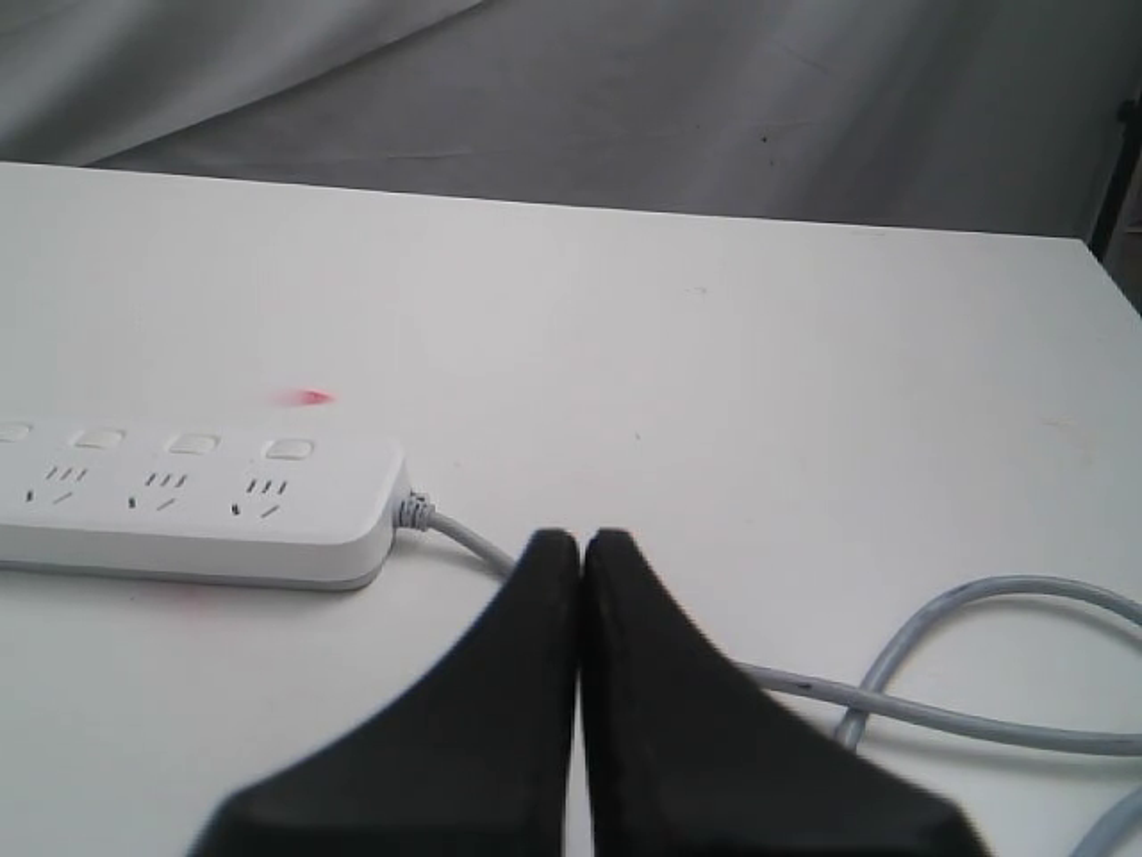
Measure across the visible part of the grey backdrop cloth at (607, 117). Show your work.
Physical size ≈ 116.7 cm
Opposite edges: (215, 117), (1112, 117)
Size in the image = 1112 − 215 = 897 px
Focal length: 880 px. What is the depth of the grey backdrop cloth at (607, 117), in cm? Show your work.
Distance from the camera = focal length × physical size ÷ size in the image = 880 × 116.7 ÷ 897 = 114.5 cm
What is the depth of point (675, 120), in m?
1.18
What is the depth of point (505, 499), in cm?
40.3
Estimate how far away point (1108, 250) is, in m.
1.08
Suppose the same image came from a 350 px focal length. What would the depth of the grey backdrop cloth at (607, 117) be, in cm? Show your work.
Distance from the camera = focal length × physical size ÷ size in the image = 350 × 116.7 ÷ 897 = 45.5 cm
